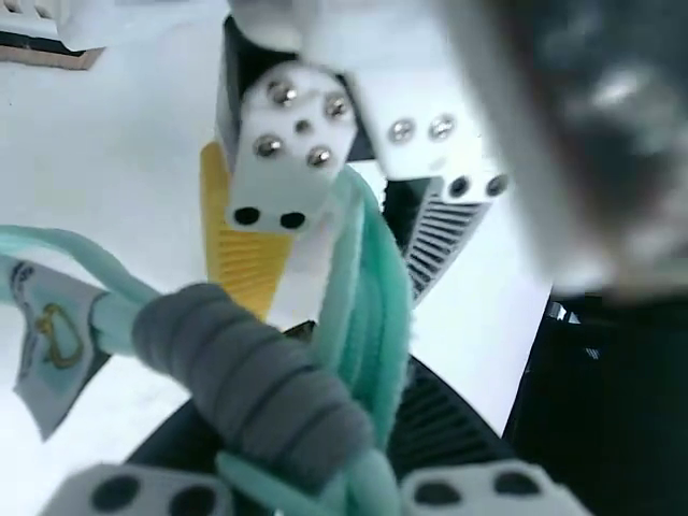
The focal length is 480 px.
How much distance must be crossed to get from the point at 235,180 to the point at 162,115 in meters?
0.178

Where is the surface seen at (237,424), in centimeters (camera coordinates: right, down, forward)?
(-2.0, 2.8, 8.2)

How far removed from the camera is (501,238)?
50.0cm

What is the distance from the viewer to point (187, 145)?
265 millimetres

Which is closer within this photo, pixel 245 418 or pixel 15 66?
pixel 245 418

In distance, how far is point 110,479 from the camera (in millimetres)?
75

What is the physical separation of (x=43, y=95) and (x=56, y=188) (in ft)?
0.137

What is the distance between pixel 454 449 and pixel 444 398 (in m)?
0.015

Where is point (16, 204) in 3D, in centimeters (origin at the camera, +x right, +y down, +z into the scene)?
(-15.1, -2.4, 21.7)

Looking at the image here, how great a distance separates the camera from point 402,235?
0.486ft

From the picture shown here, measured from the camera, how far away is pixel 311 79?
93 mm

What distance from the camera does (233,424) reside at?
82 mm

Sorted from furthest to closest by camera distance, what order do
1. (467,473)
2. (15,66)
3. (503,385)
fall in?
(503,385) > (15,66) > (467,473)

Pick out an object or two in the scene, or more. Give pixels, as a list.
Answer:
- teal pouch [364,300]
- small white label [49,333]

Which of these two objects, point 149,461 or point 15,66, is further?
point 15,66

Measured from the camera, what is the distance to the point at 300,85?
0.093 meters

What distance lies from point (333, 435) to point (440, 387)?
0.036 metres

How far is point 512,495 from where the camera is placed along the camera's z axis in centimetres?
7.7
